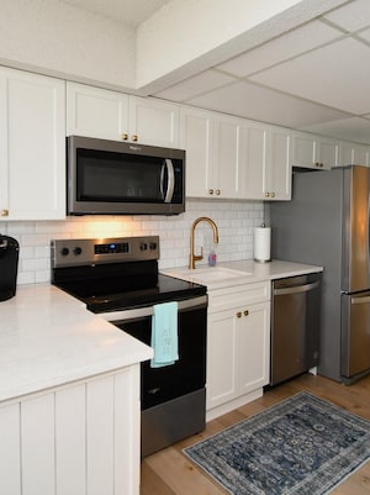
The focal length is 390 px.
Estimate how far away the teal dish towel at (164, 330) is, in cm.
213.4
